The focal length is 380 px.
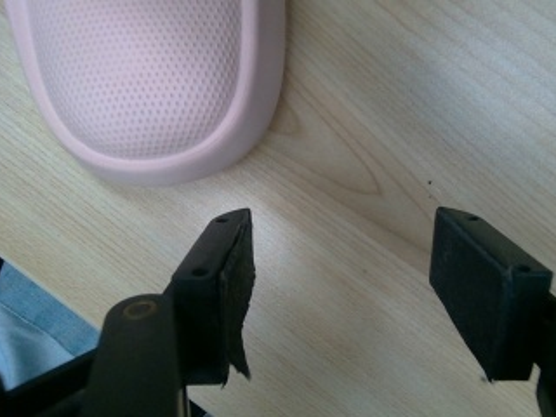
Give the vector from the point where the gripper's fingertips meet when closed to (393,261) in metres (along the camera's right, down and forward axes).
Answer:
(0.027, 0.015, 0.037)

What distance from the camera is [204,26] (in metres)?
0.117

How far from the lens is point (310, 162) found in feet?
0.484

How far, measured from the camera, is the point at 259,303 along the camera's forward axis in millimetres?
157

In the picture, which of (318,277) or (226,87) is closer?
(226,87)

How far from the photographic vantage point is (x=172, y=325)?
0.214ft

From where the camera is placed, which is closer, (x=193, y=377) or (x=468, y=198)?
(x=193, y=377)

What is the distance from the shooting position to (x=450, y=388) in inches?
5.94

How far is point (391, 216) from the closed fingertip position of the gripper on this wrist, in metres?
0.043

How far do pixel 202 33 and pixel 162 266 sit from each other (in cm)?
9.2

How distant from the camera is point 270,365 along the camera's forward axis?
160mm

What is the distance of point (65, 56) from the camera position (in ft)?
0.403

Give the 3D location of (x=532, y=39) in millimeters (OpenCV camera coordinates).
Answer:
(95, -63, 131)

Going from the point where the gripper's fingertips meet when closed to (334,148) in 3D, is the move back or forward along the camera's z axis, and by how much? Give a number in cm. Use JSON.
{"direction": "forward", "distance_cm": 3.5}

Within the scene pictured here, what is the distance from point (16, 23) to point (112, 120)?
0.046 m

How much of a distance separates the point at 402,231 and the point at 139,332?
11.0 centimetres

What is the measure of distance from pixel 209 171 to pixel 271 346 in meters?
0.078

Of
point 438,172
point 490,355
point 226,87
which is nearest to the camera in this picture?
point 490,355

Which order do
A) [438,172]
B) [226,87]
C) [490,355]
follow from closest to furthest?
[490,355] < [226,87] < [438,172]

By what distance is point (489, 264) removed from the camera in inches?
2.78

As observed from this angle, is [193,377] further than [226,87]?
No

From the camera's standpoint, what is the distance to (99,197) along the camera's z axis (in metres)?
0.160

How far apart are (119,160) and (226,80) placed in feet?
0.145

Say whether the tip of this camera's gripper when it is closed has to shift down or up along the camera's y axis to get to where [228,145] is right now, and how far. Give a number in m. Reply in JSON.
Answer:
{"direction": "up", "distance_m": 0.027}

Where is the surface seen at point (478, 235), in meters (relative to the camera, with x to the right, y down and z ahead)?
(0.044, 0.006, 0.080)

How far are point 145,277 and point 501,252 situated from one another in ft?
0.445

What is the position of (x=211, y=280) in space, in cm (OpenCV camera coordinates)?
(-1.2, 1.3, 7.0)
